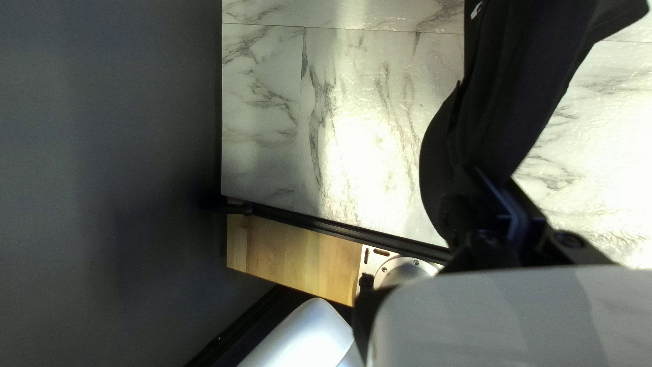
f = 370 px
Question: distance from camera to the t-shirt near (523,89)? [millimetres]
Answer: 129

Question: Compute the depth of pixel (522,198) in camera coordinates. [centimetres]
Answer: 12.4

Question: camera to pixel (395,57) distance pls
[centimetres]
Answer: 53.3

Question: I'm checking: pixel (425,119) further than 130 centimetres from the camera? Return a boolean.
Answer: false

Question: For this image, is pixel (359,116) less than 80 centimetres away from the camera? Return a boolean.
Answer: true

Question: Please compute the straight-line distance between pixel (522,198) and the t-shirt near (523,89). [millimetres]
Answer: 39

